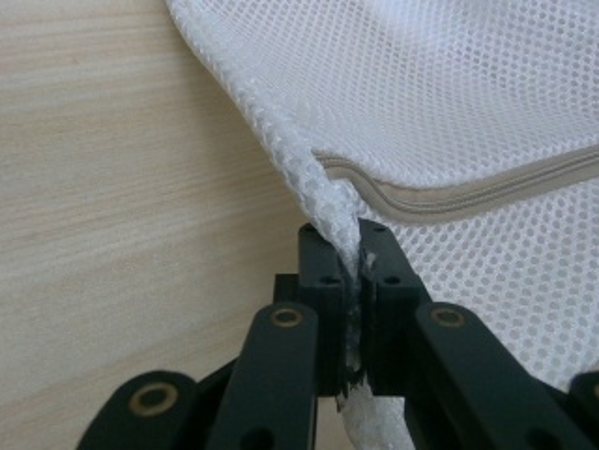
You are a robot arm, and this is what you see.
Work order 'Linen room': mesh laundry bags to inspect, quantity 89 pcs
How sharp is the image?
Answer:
Slightly soft and grainy
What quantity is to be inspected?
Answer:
89 pcs
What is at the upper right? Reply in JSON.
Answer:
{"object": "white mesh fabric item"}
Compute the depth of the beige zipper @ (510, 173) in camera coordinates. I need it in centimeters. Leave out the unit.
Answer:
15.9
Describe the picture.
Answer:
A black gripper pinches the edge of a white mesh fabric item with a beige zipper, lying on a light wood-grain surface.
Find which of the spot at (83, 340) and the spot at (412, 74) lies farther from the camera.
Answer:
spot at (412, 74)
